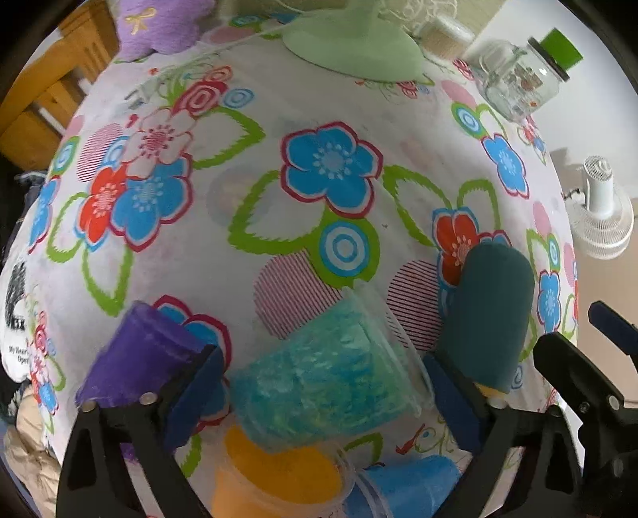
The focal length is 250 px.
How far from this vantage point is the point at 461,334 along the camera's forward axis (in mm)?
127

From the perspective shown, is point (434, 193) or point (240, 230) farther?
point (434, 193)

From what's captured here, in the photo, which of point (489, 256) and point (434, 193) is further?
point (434, 193)

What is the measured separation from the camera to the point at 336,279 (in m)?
0.156

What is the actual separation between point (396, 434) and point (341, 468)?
49mm

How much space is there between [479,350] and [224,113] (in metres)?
0.249

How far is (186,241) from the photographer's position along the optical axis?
5.66 inches

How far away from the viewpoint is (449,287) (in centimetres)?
17.0

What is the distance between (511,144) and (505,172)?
0.239 ft

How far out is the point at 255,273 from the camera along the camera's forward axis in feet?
0.488

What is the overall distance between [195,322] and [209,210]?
0.074m

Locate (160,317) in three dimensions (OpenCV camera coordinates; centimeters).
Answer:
(-7.9, 2.0, 10.1)

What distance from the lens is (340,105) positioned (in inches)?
6.83

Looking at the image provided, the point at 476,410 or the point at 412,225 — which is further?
the point at 412,225

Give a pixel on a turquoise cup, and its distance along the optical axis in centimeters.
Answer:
(323,378), 8.6 centimeters

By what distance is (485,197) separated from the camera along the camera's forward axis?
0.619 feet

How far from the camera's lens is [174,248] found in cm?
14.2

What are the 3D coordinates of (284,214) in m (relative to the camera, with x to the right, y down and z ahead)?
(-0.024, -0.041, 0.155)
